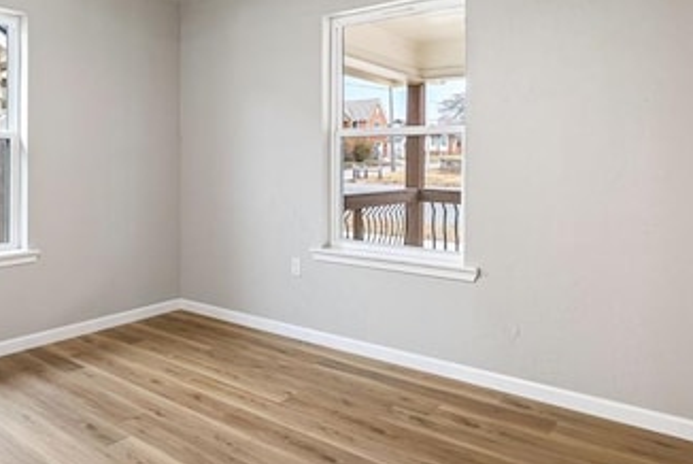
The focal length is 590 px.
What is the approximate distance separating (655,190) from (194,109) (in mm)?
3111

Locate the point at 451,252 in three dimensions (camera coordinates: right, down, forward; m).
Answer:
(0.59, 0.10, 3.82)

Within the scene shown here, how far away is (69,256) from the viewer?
3.90 m

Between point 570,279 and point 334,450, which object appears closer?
point 334,450

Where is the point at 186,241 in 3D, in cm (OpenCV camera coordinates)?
(-133, 8, 479)

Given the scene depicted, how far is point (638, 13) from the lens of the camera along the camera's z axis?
10.0ft

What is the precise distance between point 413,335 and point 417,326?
6 centimetres

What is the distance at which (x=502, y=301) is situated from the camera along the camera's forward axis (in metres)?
3.55

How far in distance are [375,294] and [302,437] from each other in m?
1.31

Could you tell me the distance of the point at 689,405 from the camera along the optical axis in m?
3.16

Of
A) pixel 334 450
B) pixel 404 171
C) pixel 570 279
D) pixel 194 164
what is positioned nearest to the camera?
pixel 334 450

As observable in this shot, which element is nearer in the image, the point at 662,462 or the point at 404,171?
the point at 662,462

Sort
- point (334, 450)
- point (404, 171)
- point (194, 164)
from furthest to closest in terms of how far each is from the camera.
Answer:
1. point (194, 164)
2. point (404, 171)
3. point (334, 450)

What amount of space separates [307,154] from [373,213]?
23.8 inches

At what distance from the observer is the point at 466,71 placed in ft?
11.5

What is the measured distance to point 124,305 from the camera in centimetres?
438

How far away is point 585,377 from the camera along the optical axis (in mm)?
3375

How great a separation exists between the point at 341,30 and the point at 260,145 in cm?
100

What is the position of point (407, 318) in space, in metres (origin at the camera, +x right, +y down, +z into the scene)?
(0.33, 0.51, 3.85)

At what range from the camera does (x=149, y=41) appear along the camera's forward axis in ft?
14.2

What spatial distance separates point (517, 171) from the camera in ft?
11.3

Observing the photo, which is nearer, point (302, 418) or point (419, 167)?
point (302, 418)

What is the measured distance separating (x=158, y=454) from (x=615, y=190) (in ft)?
8.08
